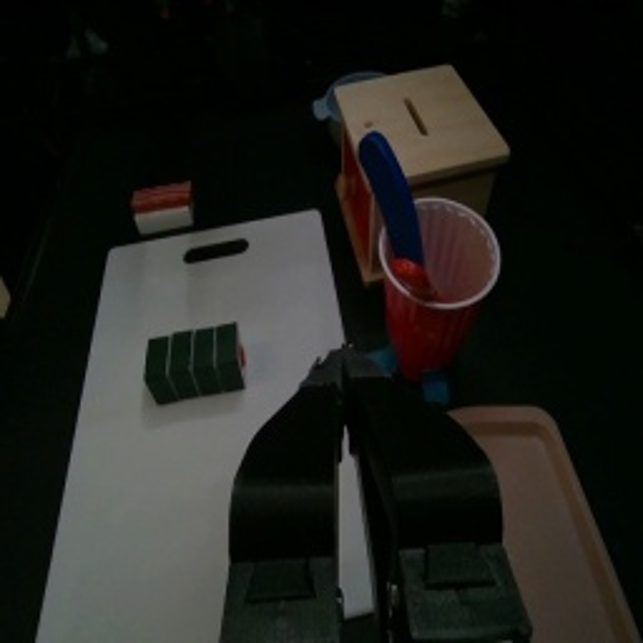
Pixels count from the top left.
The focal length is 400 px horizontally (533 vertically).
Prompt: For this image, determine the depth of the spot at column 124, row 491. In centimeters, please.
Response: 35.1 centimeters

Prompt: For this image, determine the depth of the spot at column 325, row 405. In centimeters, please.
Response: 10.0 centimeters

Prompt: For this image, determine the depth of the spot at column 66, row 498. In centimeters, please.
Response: 34.9 centimeters

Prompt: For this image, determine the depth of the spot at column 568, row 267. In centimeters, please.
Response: 47.6 centimeters

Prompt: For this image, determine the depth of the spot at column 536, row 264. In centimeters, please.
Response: 48.0 centimeters

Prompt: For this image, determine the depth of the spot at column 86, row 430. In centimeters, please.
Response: 38.2 centimeters

